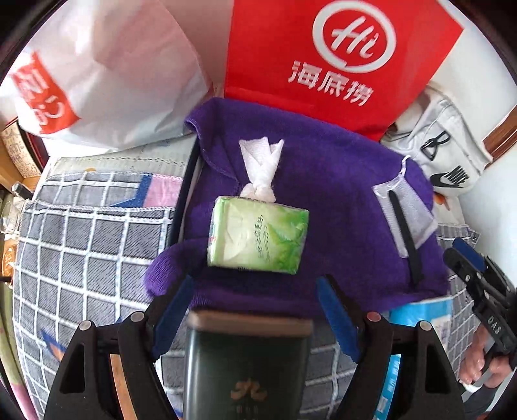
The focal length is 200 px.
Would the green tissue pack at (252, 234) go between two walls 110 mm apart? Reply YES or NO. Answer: YES
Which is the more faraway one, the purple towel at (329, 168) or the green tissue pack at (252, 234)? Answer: The purple towel is deeper.
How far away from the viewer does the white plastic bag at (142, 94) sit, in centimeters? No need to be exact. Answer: Roughly 12 cm.
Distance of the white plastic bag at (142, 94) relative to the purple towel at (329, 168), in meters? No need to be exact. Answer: About 0.22 m, straight-line.
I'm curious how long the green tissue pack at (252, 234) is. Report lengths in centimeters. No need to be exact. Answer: Probably 7 cm.
